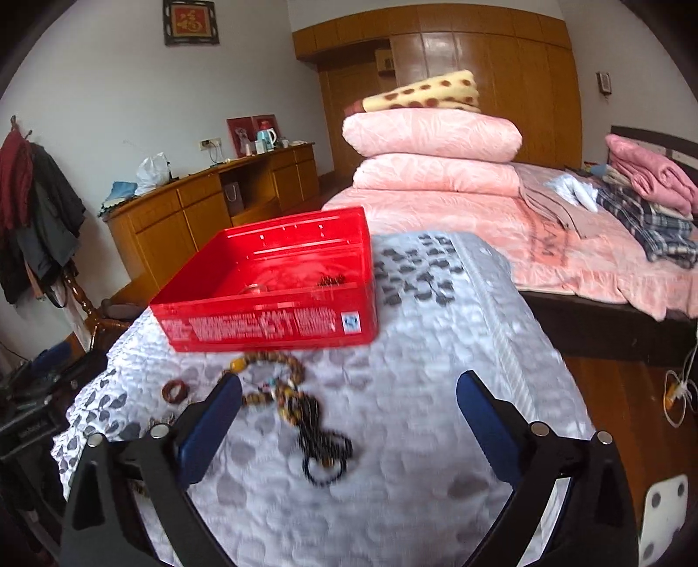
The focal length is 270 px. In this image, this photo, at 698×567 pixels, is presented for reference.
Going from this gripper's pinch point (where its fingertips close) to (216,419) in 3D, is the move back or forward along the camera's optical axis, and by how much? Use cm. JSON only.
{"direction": "back", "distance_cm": 5.0}

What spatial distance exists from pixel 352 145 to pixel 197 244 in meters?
1.249

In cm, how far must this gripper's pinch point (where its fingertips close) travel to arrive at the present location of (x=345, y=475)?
8.2

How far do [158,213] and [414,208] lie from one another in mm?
1449

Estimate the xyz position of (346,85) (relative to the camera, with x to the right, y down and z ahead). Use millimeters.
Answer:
(-38, -3154, 3085)

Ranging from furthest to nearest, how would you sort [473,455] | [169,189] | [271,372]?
[169,189]
[271,372]
[473,455]

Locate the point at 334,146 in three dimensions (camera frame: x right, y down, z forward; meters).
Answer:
(-0.232, -2.373, 3.756)

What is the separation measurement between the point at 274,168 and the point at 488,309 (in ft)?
7.784

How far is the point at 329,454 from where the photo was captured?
0.156m

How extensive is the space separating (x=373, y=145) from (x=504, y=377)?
0.915 meters

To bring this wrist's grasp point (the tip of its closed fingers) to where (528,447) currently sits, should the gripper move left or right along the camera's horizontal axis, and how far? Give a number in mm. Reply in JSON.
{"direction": "right", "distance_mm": 50}

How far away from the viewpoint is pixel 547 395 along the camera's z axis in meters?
0.161

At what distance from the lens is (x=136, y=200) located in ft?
3.580

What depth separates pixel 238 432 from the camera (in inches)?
7.14

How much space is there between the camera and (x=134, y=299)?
1493mm

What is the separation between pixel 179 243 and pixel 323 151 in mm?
2941

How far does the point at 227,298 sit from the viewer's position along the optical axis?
221mm

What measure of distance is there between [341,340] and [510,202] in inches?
32.40

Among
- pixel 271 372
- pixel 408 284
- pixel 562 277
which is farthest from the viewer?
pixel 562 277

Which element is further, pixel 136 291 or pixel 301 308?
pixel 136 291

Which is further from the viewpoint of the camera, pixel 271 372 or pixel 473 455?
pixel 271 372

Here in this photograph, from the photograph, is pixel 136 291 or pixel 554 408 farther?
pixel 136 291

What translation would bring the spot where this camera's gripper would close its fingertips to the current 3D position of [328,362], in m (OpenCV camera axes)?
(-0.020, 0.022, 0.107)

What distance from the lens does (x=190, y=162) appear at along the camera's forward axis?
1776mm

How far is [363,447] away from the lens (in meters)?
0.163

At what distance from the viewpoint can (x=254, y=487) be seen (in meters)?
0.142

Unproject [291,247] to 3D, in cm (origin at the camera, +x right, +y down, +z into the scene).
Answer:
(-9.5, -8.2, 43.4)
